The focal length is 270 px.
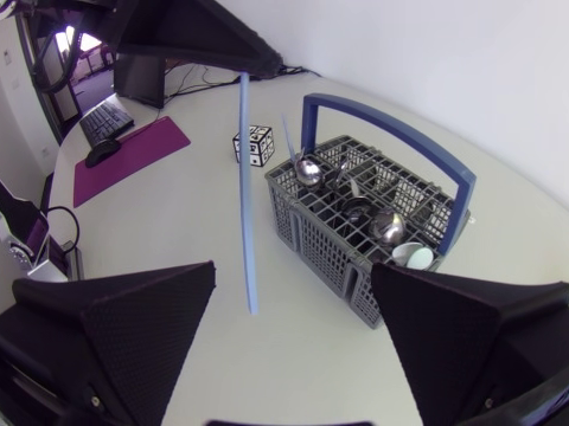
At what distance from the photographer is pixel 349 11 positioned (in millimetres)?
637

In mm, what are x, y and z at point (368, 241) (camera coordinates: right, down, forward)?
(81, 29, 254)

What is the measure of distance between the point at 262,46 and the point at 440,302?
0.123 meters

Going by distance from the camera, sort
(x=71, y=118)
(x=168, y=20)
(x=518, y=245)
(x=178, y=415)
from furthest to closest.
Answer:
(x=71, y=118), (x=518, y=245), (x=178, y=415), (x=168, y=20)

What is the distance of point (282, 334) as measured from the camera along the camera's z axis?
0.311 m

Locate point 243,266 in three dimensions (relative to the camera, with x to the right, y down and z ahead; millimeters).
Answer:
(-60, 79, 385)

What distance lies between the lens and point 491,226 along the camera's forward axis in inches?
15.00

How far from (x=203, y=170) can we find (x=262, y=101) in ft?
1.154

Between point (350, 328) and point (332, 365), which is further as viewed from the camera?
point (350, 328)

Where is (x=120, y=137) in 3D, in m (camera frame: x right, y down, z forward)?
(-0.522, -0.230, 0.715)

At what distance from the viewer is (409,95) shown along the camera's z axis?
658 millimetres

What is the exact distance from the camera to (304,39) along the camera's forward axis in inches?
33.94

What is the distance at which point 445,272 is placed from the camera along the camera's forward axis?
341mm

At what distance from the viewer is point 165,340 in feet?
0.237

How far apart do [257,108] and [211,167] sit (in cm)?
28.6

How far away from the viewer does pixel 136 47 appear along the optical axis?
9.5 cm

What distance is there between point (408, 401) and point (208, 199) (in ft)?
1.493

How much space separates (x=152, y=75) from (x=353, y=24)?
69.2 cm

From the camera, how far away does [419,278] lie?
74 millimetres

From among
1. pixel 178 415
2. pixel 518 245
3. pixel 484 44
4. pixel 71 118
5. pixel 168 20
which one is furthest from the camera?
pixel 71 118

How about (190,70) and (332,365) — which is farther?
(190,70)

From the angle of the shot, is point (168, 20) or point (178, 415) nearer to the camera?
point (168, 20)

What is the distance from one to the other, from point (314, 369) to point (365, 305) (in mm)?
97
